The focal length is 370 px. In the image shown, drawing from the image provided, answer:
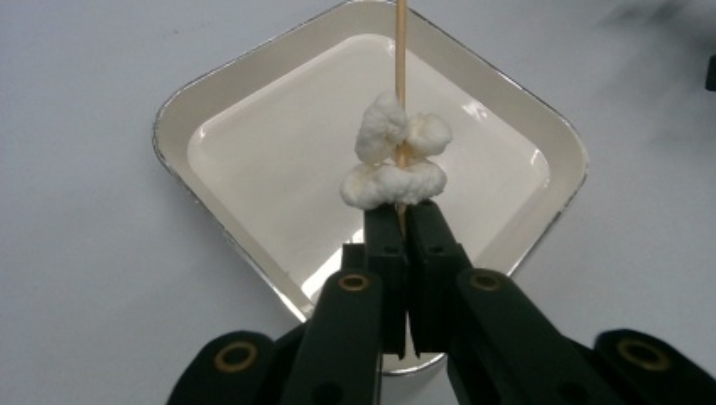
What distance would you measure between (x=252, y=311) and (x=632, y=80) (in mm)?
253

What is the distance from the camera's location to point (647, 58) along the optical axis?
23.4 cm

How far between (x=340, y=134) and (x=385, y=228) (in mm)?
98

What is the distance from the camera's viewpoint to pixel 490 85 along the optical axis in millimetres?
188

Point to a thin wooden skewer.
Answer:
[401, 58]

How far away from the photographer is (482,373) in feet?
0.21

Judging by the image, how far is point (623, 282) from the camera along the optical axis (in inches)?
6.27

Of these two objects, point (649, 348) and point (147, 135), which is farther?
point (147, 135)

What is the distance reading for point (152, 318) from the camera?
0.432 feet

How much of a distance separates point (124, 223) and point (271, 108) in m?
0.08

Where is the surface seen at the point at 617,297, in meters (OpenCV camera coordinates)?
(0.111, 0.041, 0.156)

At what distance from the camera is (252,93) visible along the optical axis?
0.595ft

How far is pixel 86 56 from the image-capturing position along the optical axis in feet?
0.60

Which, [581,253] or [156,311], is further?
[581,253]

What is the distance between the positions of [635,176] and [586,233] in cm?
5.1

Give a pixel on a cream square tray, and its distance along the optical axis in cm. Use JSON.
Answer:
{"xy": [254, 118], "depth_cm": 17.5}

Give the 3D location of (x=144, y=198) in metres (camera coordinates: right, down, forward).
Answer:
(-0.090, -0.002, 0.153)

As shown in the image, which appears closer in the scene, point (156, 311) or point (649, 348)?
point (649, 348)

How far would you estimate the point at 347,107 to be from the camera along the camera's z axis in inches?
7.28
